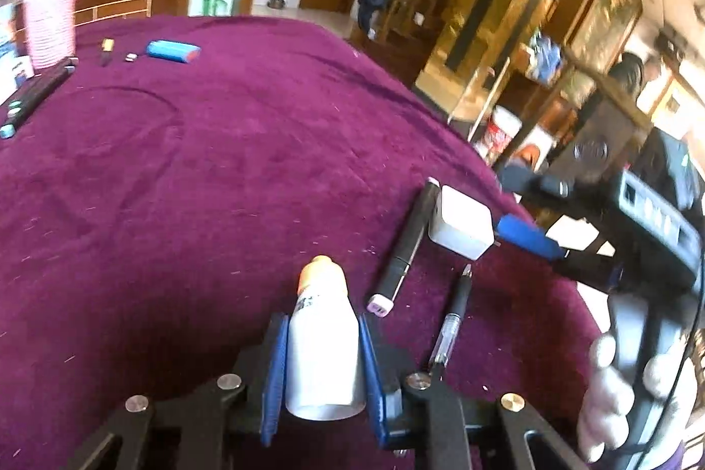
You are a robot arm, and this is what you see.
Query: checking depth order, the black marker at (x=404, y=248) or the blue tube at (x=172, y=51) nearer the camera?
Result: black marker
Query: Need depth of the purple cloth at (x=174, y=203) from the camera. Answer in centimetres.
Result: 19.1
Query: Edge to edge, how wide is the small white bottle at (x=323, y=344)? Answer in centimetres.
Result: 2.4
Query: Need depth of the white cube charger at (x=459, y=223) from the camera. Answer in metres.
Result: 0.219
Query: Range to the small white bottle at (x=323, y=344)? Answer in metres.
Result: 0.097
